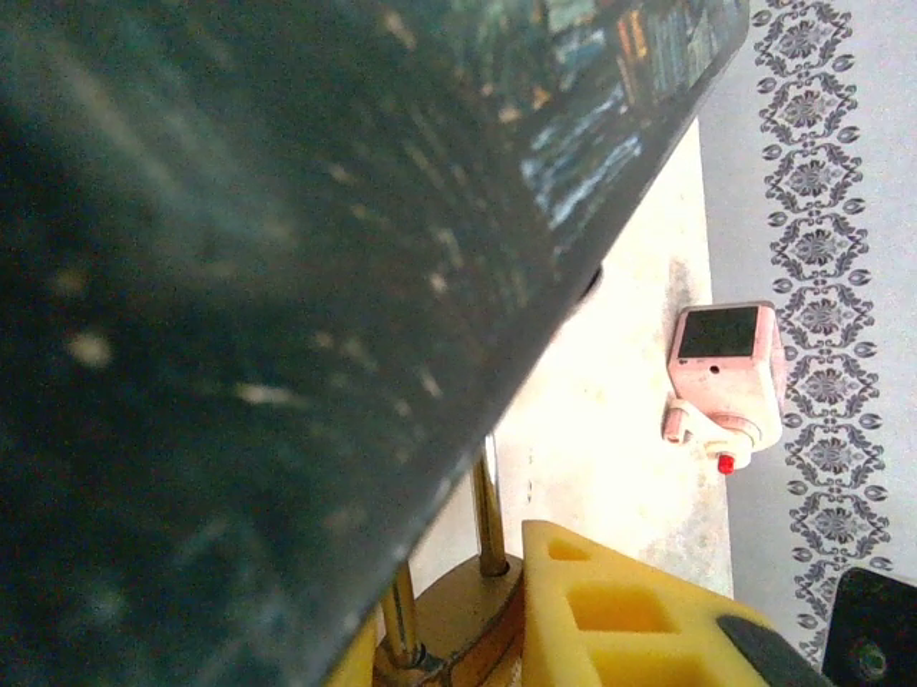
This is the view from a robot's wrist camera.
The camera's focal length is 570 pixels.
[request] How should the TCP move, along its own three axes, to reach the metal hasp at (304,228)?
[reply] 0.6 in left / 2.3 in up / 0.7 in back
